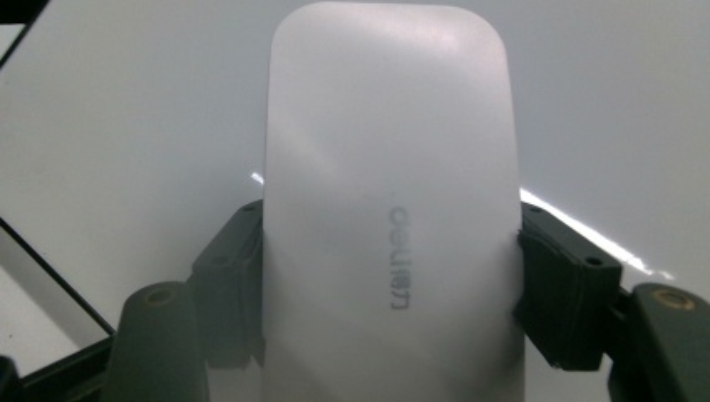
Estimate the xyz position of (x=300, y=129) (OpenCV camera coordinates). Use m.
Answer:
(-0.012, -0.016, 0.081)

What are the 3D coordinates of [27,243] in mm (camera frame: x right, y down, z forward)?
(-142, 19, 157)

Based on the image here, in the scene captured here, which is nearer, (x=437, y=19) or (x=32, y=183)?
(x=437, y=19)

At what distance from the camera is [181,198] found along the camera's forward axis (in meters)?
0.149

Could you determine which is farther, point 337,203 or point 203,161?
point 203,161

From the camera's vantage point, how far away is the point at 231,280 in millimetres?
63

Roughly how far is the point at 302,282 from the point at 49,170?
155 millimetres

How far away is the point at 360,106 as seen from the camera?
83 millimetres

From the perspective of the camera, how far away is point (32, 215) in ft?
0.519

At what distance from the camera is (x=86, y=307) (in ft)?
0.489

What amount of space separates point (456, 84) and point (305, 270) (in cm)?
5.5

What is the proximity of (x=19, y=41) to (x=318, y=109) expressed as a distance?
18.7cm

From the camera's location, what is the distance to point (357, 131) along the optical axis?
0.267 feet

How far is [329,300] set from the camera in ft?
0.243

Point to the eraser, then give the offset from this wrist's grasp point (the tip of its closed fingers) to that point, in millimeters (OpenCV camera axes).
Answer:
(389, 218), offset (-1, -3, -35)

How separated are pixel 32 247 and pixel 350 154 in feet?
0.526

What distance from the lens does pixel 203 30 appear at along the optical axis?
0.162 meters
